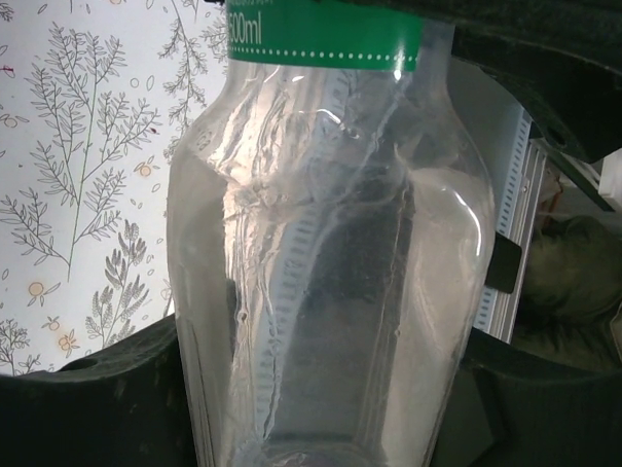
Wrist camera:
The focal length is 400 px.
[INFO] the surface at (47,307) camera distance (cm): 26.6
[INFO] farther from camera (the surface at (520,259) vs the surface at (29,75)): surface at (520,259)
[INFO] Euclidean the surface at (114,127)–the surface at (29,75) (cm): 5.5
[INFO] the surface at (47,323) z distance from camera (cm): 26.7
